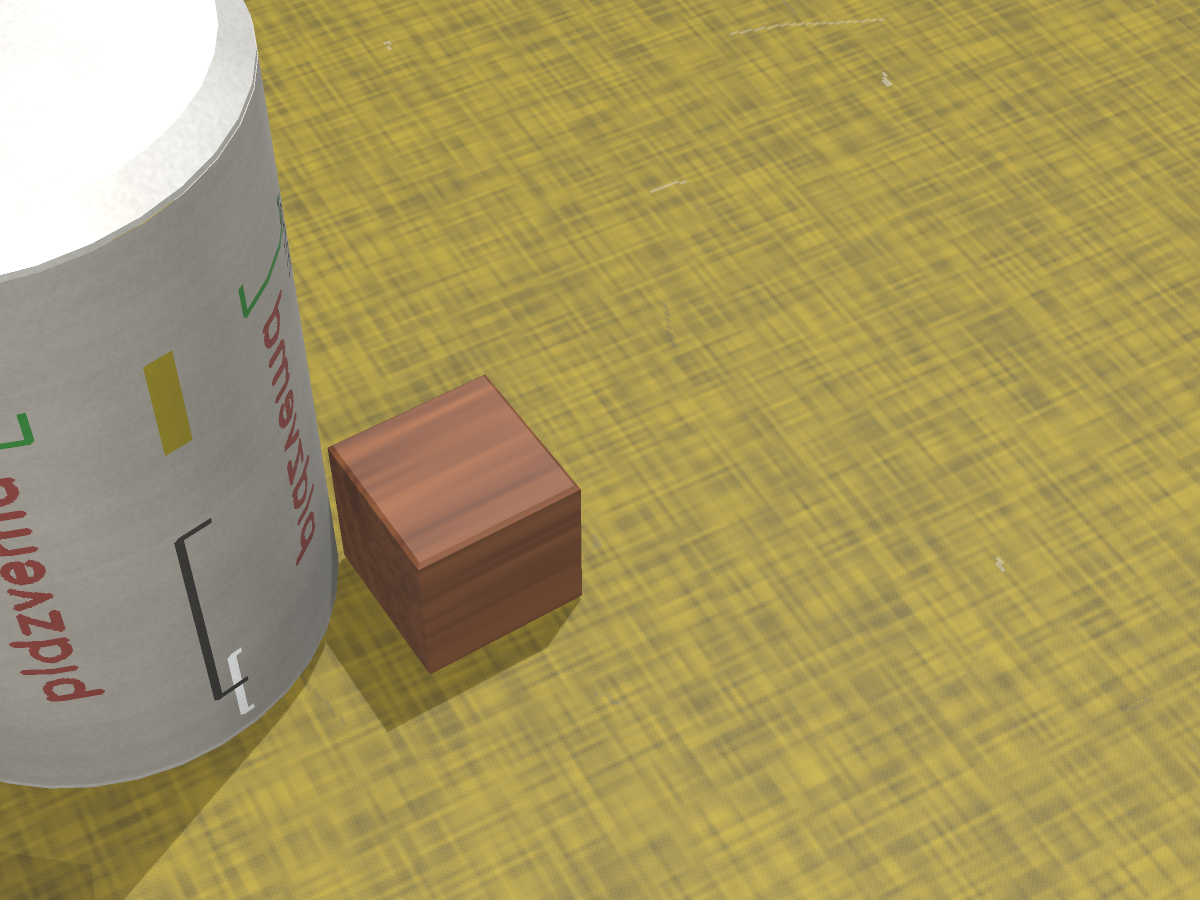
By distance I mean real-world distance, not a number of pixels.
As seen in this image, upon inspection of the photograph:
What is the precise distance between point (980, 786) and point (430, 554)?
8.8 cm

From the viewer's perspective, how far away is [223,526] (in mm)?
272

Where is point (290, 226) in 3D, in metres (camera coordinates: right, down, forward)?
(-0.058, -0.042, 0.381)

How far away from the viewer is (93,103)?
234 millimetres

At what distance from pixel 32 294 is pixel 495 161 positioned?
17.7 cm

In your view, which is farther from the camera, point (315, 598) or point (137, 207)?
point (315, 598)

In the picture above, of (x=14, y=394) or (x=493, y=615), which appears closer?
(x=14, y=394)

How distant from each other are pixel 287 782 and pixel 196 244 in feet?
0.321

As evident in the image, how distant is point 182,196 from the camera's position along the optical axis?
0.760ft

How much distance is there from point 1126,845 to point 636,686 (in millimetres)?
76

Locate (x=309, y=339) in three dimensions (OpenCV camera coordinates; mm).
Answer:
(-52, -20, 362)

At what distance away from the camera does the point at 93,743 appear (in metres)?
0.289

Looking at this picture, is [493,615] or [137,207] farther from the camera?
[493,615]

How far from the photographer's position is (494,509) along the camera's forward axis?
0.301 m

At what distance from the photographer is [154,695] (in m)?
0.285

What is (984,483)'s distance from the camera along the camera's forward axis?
0.340m

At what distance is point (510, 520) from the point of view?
0.300 meters

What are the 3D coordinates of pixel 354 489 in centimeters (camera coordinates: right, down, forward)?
(-3.7, 0.6, 30.6)

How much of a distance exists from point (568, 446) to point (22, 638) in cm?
10.7

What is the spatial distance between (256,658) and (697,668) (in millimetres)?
68

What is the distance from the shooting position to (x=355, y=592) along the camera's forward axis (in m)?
0.325
